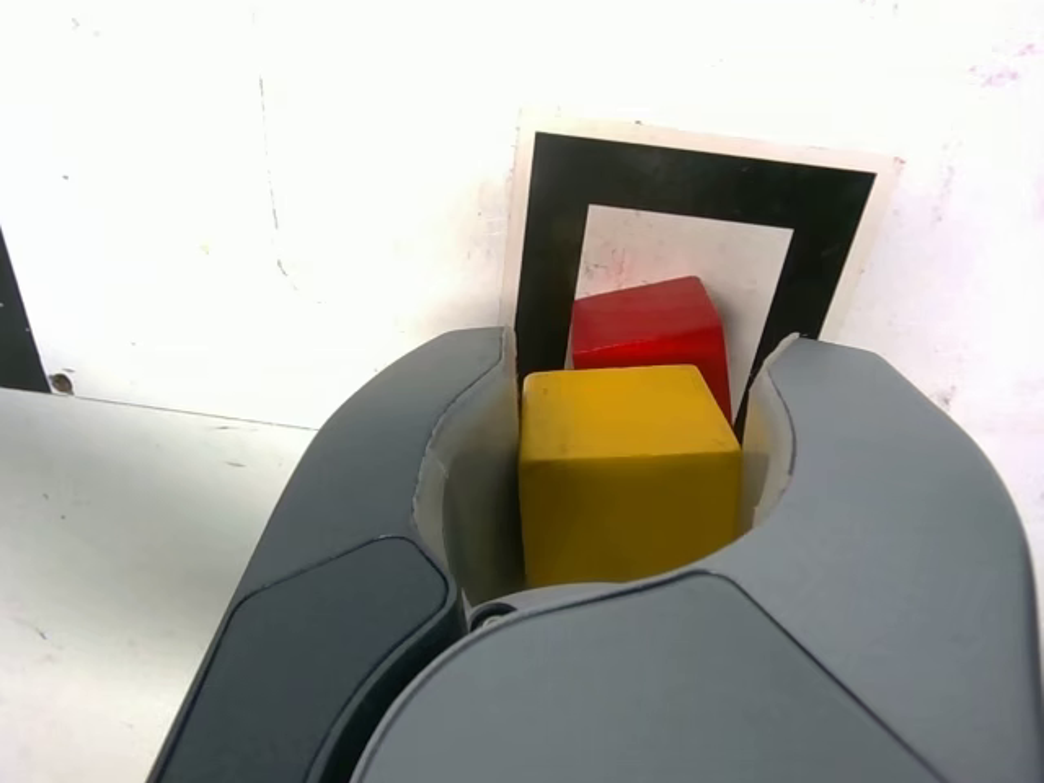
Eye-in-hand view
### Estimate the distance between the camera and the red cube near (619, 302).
189 mm

